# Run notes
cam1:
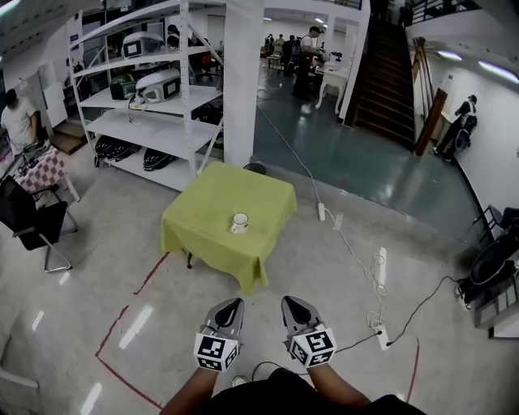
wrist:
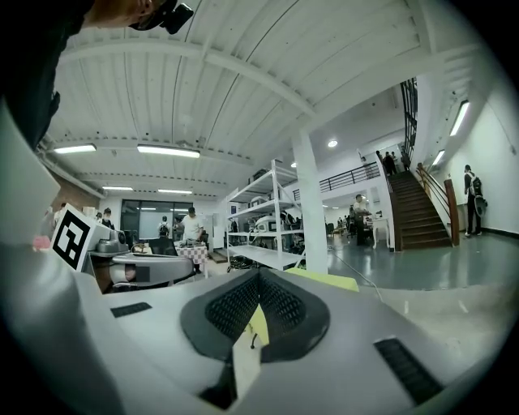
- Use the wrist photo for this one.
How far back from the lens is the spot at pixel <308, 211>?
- 1.63 m
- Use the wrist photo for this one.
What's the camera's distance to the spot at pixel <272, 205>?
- 1.90 m
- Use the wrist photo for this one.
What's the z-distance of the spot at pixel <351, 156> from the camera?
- 5.66 m
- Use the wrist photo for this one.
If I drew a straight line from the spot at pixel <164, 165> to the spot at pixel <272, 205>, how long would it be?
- 3.20 m
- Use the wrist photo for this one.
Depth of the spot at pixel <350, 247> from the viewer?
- 3.12 m
